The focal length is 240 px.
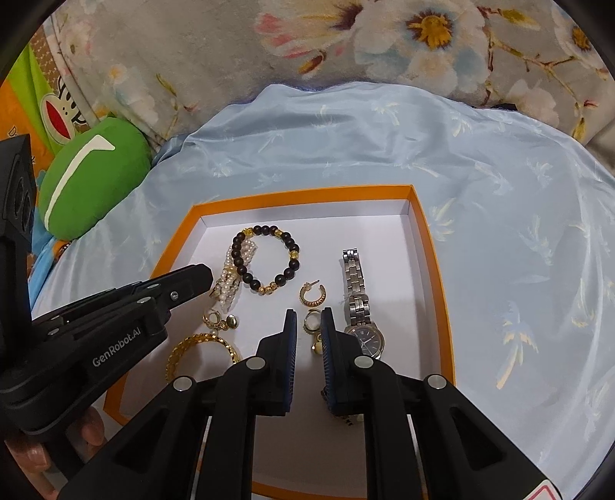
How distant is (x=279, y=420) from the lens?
0.112m

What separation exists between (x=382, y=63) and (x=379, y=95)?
0.262ft

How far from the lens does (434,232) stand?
6.81 inches

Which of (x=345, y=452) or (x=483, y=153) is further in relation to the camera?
(x=483, y=153)

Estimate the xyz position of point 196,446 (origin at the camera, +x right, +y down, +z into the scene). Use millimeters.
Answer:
(-35, 59, 51)

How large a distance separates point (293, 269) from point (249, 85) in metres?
0.363

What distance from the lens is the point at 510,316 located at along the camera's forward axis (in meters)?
0.115

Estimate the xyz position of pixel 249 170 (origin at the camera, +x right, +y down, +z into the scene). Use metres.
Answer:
(-0.082, -0.121, 0.304)

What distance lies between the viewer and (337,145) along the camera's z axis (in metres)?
0.269

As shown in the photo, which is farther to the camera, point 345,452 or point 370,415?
point 345,452

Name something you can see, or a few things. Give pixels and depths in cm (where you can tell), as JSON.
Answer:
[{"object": "small gold hoop earring", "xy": [310, 322]}, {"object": "orange box", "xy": [431, 246], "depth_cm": 13.2}]

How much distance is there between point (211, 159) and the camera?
338 mm

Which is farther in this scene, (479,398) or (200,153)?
(200,153)

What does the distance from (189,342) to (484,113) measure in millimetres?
466

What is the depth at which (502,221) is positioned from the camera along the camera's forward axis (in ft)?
0.518

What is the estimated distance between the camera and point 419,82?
10.48 inches

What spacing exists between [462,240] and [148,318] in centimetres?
20.9

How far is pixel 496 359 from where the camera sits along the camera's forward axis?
10.3cm
